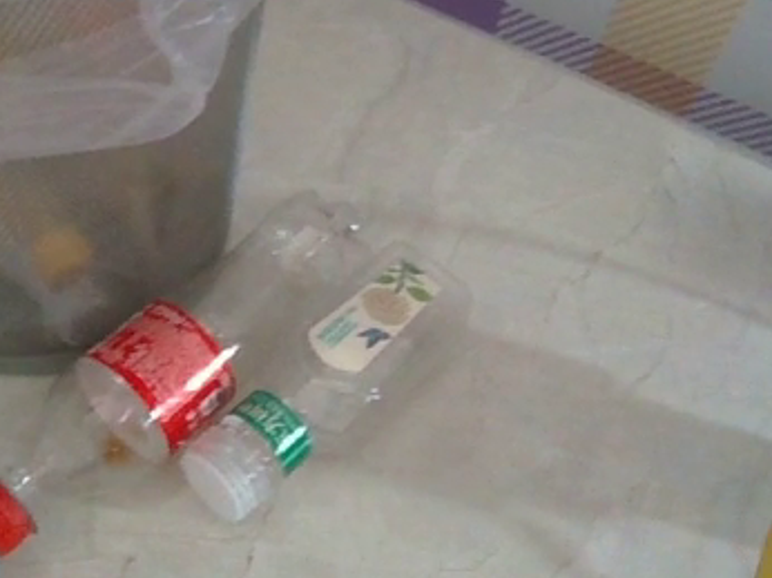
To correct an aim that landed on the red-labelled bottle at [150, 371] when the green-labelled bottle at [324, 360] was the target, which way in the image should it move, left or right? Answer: right
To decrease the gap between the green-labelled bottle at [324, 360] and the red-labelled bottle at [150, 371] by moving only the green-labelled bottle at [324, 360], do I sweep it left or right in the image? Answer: left
